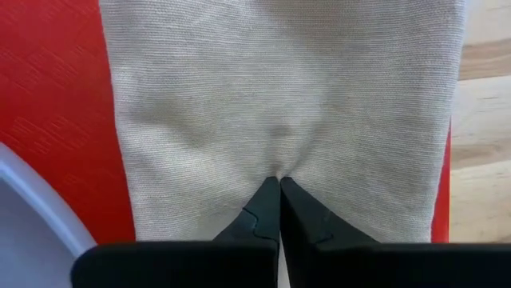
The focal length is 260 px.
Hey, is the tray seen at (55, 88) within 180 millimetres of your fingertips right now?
Yes.

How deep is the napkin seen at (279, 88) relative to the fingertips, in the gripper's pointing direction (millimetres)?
9

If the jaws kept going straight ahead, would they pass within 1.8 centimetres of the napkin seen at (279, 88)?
No.

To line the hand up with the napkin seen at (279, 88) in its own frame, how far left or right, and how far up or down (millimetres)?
1 left, 42 up

